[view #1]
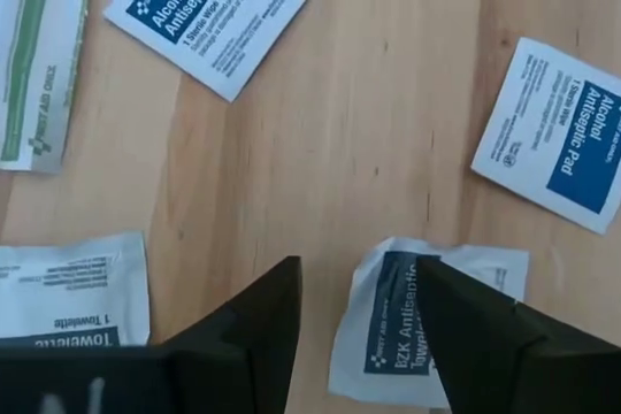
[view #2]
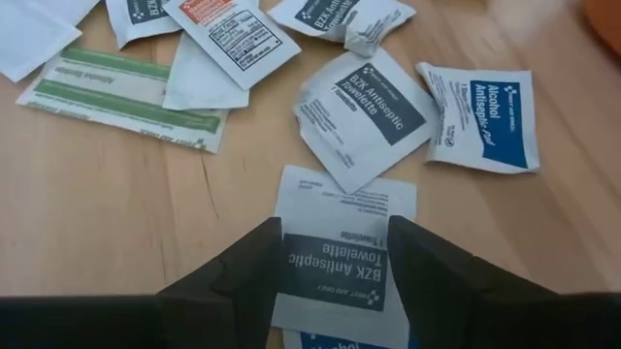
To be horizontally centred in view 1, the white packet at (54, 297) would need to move right.
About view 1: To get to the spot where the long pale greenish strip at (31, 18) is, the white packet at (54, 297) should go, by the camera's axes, 1 centimetre to the left, 9 centimetres up and 1 centimetre forward.
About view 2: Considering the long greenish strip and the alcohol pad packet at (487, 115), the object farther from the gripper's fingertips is the long greenish strip.
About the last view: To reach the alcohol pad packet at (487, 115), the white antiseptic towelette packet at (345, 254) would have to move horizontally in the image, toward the right.
